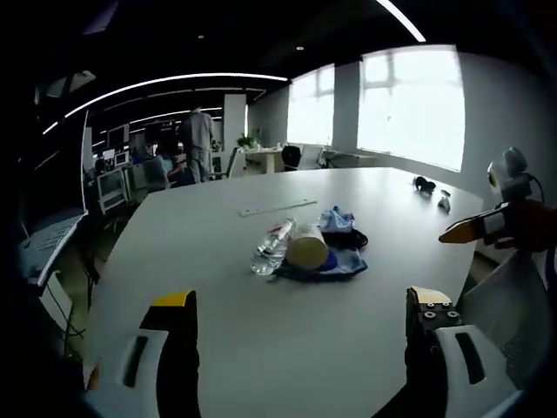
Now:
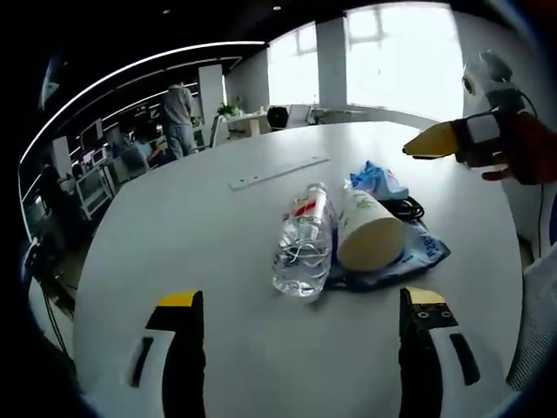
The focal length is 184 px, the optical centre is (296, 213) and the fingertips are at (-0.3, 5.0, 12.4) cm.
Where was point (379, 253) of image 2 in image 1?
[308, 259]
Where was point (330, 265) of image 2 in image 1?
[281, 262]
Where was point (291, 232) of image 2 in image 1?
[265, 242]
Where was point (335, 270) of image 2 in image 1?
[285, 266]
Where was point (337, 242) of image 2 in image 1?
[287, 251]
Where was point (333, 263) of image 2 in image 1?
[284, 262]
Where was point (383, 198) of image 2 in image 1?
[331, 231]
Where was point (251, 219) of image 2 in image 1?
[247, 235]
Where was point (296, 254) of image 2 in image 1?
[265, 254]
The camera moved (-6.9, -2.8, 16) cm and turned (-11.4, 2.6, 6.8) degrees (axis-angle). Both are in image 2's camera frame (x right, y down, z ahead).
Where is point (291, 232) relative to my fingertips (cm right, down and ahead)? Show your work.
Match in image 1: (265, 242)
Lens distortion: small
Without the rotation = (265, 242) rotated by (11.4, -2.6, -6.8) degrees = (258, 209)
Shift in x = 258 - 291 = -33 px
Pixels from centre = 258 - 296 = -38 px
Depth = (focal length · move right - pixels from centre · move ahead) / shift = (184 · (-6.9) - (-38) · 16) / (-33) = (-1269.6 - (-608)) / (-33) = -661.6 / (-33) = 20.0 cm
Right of the camera = (x - centre x) · depth / focal length = (291 - 296) · 20.0 / 184 = -0.5 cm
Down from the camera = (y - centre y) · depth / focal length = (232 - 213) · 20.0 / 184 = 2.1 cm
Offset = (right, down, depth) - fingertips = (-0.5, 2.1, 20.0) - (-0.3, 5.0, 12.4) = (-0.2, -2.9, 7.6) cm
Between the fingers? no
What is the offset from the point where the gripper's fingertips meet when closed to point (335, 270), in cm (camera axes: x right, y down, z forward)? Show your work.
Match in image 1: (285, 266)
Lens distortion: small
Without the rotation = (285, 266) rotated by (11.4, -2.6, -6.8) degrees = (281, 230)
Shift in x = 281 - 335 = -54 px
Pixels from centre = 281 - 296 = -15 px
Depth = (focal length · move right - pixels from centre · move ahead) / shift = (184 · (-6.9) - (-15) · 16) / (-54) = (-1269.6 - (-240)) / (-54) = -1029.6 / (-54) = 19.1 cm
Right of the camera ≈ 4.3 cm
Down from the camera ≈ 6.2 cm
Offset = (right, down, depth) - fingertips = (4.3, 6.2, 19.1) - (-0.3, 5.0, 12.4) = (4.6, 1.2, 6.7) cm
Between the fingers? no
